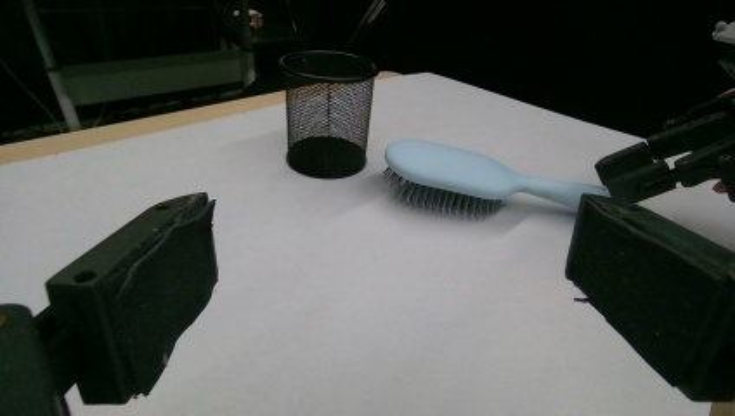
### Check which of the spot at (302,186) and the spot at (371,375) is farther from the camera. Answer in a sentence.
Comparing how far the spot at (302,186) and the spot at (371,375) are from the camera, the farther is the spot at (302,186).

### Order the spot at (137,326) and the spot at (323,134) by distance to the camera: which is closest? Answer in a sentence.
Of the spot at (137,326) and the spot at (323,134), the lower depth value goes to the spot at (137,326).

### Looking at this photo, what's the depth of the spot at (574,222) (centimeters)? Answer in a sentence.
Seen from the camera, the spot at (574,222) lies at a depth of 34.2 cm.

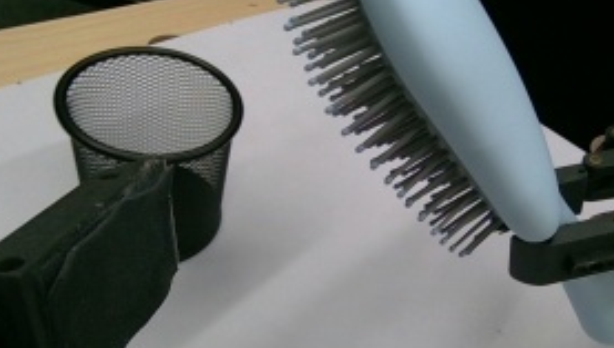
### Check which of the spot at (224,340) and the spot at (160,23) is farther from the camera. Answer in a sentence.
Comparing how far the spot at (224,340) and the spot at (160,23) are from the camera, the farther is the spot at (160,23).

### Order the spot at (586,344) and the spot at (231,69) by distance to the camera: which is closest? Answer in a sentence.
Of the spot at (586,344) and the spot at (231,69), the lower depth value goes to the spot at (586,344).

### Looking at this photo, what's the depth of the spot at (322,165) (centimeters)? Answer in a sentence.
Seen from the camera, the spot at (322,165) lies at a depth of 39.5 cm.

